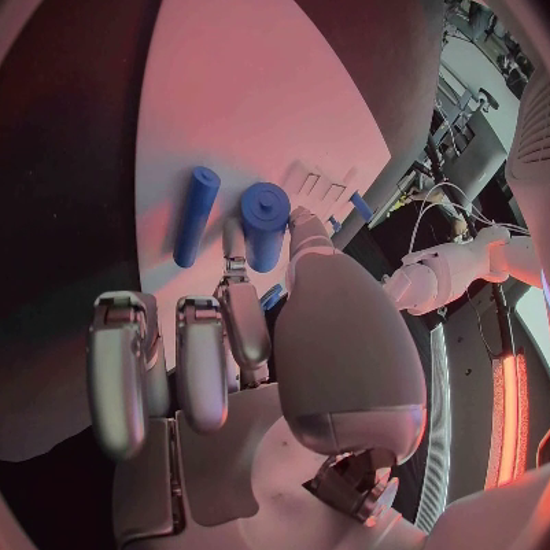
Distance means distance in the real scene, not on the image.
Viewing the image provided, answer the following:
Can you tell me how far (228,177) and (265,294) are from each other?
0.257 metres

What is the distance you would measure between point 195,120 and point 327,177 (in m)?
0.115

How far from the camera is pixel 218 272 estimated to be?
16.9 cm

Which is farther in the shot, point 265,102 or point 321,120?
point 321,120

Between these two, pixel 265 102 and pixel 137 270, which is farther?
pixel 137 270

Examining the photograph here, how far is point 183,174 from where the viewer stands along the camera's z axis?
7.9 cm

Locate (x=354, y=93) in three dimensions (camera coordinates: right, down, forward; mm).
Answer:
(62, -112, 109)

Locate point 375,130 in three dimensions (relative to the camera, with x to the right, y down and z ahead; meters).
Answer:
(0.116, -0.134, 0.172)

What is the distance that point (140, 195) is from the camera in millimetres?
68

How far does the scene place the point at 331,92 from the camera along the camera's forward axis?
9.8 centimetres

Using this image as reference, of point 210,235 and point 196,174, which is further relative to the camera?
point 210,235

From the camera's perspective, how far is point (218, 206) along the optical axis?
11.3 cm

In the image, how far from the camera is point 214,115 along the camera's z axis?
0.068m

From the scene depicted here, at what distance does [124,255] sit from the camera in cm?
8.5

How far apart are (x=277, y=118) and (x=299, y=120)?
19 millimetres

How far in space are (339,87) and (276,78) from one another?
0.056 meters

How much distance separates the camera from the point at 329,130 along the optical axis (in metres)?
0.127

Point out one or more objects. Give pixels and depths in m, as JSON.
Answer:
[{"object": "short blue plastic cylinder", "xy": [264, 222], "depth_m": 0.117}]
